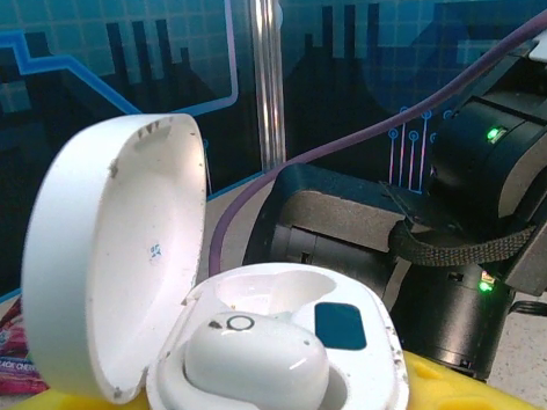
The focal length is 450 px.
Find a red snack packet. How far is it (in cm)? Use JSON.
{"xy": [1, 370], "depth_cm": 38.9}
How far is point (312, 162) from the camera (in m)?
0.909
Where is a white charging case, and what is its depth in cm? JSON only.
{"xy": [112, 249], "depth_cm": 6.1}
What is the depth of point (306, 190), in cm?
17.3
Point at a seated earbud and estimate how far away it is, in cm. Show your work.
Location: (264, 361)
Edges: (192, 336), (326, 386)
Span in the image = sqrt((326 - 192)**2 + (386 - 336)**2) = 143 px
True span ~ 2.0 cm
Depth = focal length * true span / span in the image = 450 * 2.0 / 143 = 6.3 cm
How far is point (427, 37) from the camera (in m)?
0.690
